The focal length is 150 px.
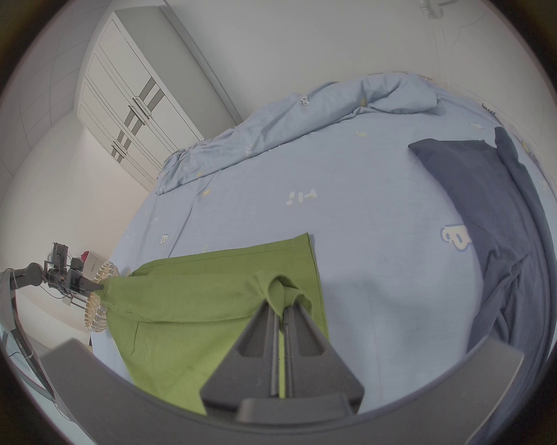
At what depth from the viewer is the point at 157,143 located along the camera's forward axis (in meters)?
1.052

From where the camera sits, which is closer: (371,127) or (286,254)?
(286,254)

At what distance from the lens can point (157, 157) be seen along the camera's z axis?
1.201 metres

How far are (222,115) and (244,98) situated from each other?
0.258 meters

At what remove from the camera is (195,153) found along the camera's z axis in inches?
24.29

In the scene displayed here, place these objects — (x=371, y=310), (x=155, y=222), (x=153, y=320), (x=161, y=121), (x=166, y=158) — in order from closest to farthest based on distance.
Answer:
(x=371, y=310) → (x=153, y=320) → (x=155, y=222) → (x=161, y=121) → (x=166, y=158)

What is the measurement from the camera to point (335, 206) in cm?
20.3

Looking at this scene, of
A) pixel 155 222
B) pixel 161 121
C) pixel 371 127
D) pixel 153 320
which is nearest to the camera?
pixel 153 320

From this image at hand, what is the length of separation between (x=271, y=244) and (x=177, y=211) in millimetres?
407

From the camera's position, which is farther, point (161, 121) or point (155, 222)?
point (161, 121)

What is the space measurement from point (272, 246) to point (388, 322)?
160 mm

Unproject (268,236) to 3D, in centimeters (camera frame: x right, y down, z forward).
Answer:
(-1.4, 2.0, 22.1)

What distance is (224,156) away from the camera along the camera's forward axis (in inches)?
19.08

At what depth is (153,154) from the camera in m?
1.170

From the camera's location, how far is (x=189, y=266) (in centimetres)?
24.3

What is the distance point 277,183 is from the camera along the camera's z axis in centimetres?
29.2

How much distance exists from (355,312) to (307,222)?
0.126 metres

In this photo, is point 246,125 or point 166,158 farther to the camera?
point 166,158

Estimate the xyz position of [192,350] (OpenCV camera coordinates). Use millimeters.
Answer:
(-109, 164, 137)

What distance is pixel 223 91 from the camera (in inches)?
41.05

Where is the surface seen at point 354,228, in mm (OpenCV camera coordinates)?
(94, 7, 173)

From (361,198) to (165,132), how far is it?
149.4 centimetres

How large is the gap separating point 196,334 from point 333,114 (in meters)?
0.552
